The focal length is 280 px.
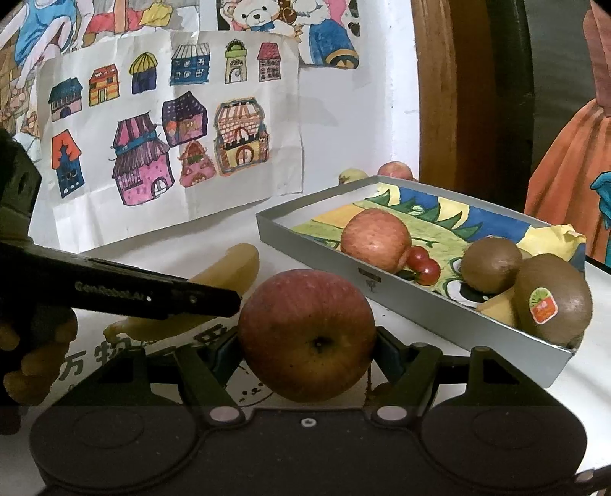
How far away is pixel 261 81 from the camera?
0.339 metres

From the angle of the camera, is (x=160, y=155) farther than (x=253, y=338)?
Yes

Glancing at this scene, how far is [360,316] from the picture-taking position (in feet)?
0.374

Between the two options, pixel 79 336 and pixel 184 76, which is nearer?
pixel 79 336

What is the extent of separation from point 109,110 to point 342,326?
35.2 cm

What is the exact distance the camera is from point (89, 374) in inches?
6.83

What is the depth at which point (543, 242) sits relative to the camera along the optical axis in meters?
0.276

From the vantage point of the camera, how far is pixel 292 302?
0.109 m

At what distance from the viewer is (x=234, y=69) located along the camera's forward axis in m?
0.310

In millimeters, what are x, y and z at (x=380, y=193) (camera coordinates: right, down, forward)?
(125, -122, 476)

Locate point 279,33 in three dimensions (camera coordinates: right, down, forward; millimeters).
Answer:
(-44, -341, 317)

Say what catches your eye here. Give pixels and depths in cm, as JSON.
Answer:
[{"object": "yellow fruit", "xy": [496, 309], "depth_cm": 17.1}, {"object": "red apple", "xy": [307, 335], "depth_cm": 10.7}, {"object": "banana", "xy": [233, 267], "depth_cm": 20.4}, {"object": "kiwi", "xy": [492, 263], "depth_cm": 19.7}]

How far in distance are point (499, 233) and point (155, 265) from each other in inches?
17.96

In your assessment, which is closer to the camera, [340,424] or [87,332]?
[340,424]

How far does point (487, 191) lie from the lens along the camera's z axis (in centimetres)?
56.0

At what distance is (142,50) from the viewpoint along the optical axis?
226 mm

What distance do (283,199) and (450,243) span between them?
256 mm
